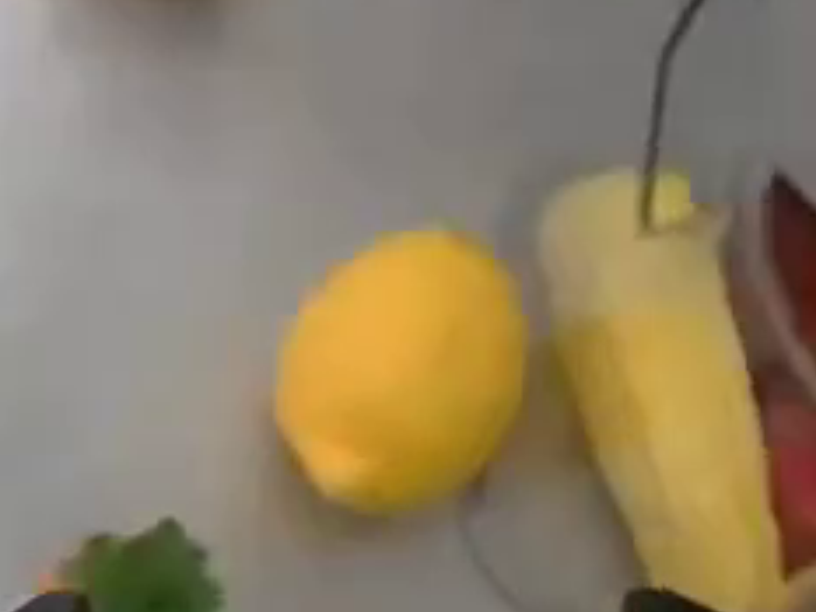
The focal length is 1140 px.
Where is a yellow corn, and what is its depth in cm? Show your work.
Pixel: (642, 312)
Edges: (587, 424), (749, 391)
Size in pixels = sqrt((749 - 587)^2 + (424 - 391)^2) = 165 px
Real size ≈ 3.7 cm
Distance from the camera = focal length * real size / size in pixels = 1140 * 3.7 / 165 = 25.6 cm
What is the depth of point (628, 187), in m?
0.275
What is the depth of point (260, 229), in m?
0.275
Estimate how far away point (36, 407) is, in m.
0.235
